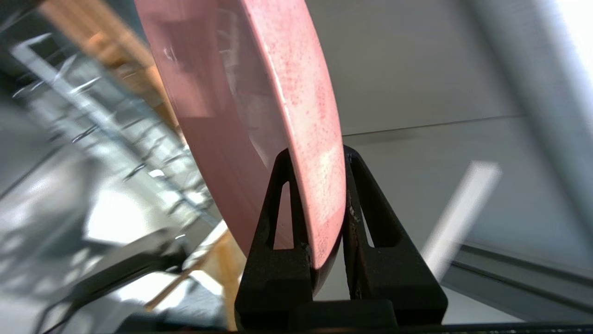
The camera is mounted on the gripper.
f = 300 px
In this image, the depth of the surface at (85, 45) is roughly 0.330 meters.
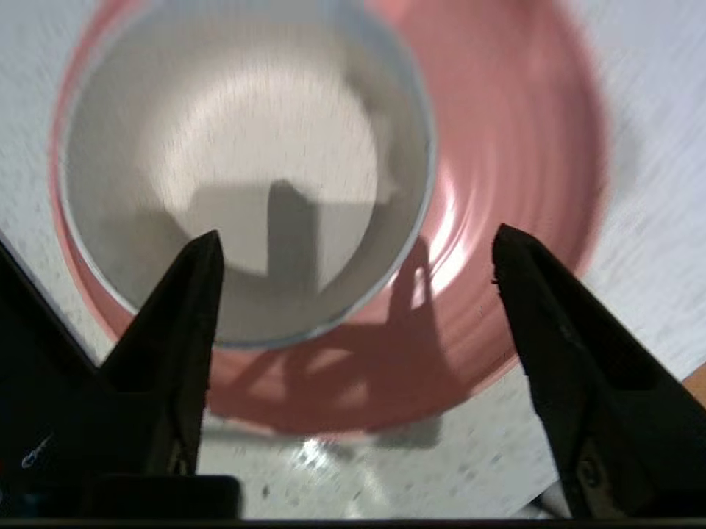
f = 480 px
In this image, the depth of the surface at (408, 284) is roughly 0.197 meters.
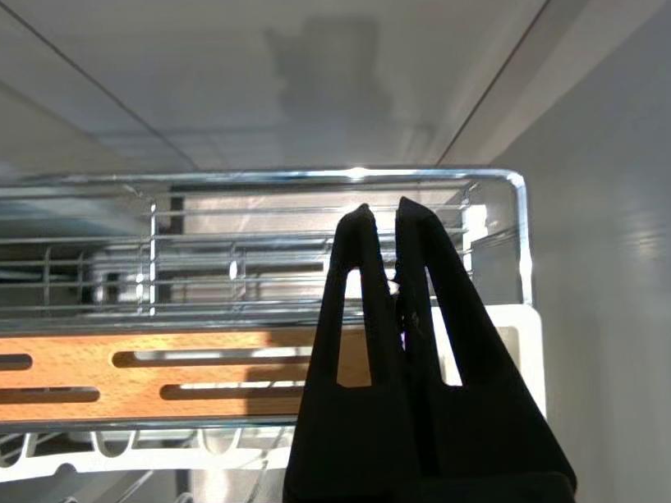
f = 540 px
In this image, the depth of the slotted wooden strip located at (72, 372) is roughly 0.283 meters.
